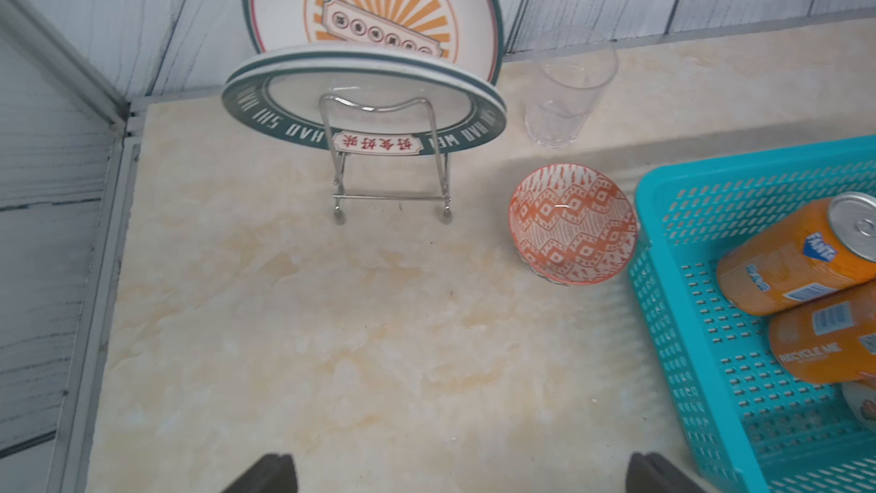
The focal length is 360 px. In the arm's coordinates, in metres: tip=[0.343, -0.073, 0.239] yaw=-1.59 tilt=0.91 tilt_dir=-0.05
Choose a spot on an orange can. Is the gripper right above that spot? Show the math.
Orange can: at (837, 243)
Spot straight below the gripper: (438, 444)
Offset right in the picture ≈ 0.279 m
Offset up in the picture ≈ 0.121 m
Picture right, in the arm's axes = (cos(yaw), sin(yaw)) = (cos(-1.59), sin(-1.59)) = (-0.019, -1.000)
Picture up, in the arm's axes = (-sin(yaw), cos(yaw)) = (1.000, -0.019)
Move = offset right * picture right + offset up * picture up = 0.279 * (-0.019, -1.000) + 0.121 * (1.000, -0.019) = (0.116, -0.281) m
New position = tip + move = (0.343, -0.073) + (0.116, -0.281) = (0.459, -0.354) m
Length of the move = sqrt(0.116^2 + (-0.281)^2) = 0.304 m
Lined up (within 0.02 m)? 0.304 >= 0.02, so no
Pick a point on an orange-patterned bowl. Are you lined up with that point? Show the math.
Orange-patterned bowl: at (572, 214)
Spot straight below the gripper: (438, 444)
Offset right in the picture ≈ 0.134 m
Offset up in the picture ≈ 0.197 m
Picture right, in the arm's axes = (cos(yaw), sin(yaw)) = (cos(-1.59), sin(-1.59)) = (-0.019, -1.000)
Picture up, in the arm's axes = (-sin(yaw), cos(yaw)) = (1.000, -0.019)
Move = offset right * picture right + offset up * picture up = 0.134 * (-0.019, -1.000) + 0.197 * (1.000, -0.019) = (0.194, -0.138) m
New position = tip + move = (0.343, -0.073) + (0.194, -0.138) = (0.537, -0.211) m
Length of the move = sqrt(0.194^2 + (-0.138)^2) = 0.238 m
Lined up (within 0.02 m)? 0.238 >= 0.02, so no
